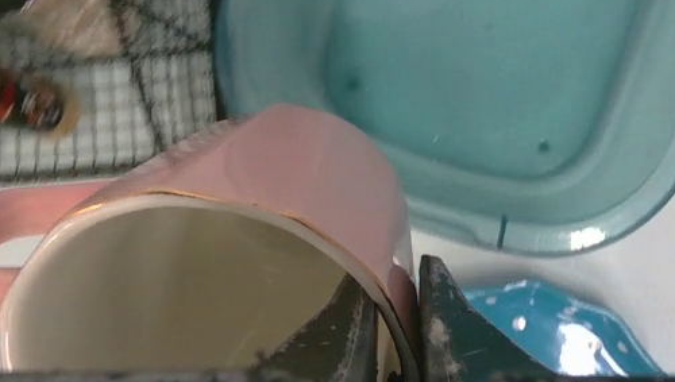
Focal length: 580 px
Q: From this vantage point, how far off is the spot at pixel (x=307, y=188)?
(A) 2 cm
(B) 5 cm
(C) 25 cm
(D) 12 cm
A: D
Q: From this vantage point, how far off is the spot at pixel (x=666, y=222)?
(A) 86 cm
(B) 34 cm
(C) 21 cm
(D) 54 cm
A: B
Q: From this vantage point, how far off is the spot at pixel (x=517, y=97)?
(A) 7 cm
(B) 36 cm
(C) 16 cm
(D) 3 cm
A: B
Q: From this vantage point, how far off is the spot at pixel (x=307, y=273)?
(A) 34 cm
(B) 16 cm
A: B
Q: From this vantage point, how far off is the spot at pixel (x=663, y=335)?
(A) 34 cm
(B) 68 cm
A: A
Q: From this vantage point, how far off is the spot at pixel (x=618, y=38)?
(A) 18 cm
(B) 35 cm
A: B
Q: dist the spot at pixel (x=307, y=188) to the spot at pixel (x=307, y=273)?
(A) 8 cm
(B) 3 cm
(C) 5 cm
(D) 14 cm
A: C
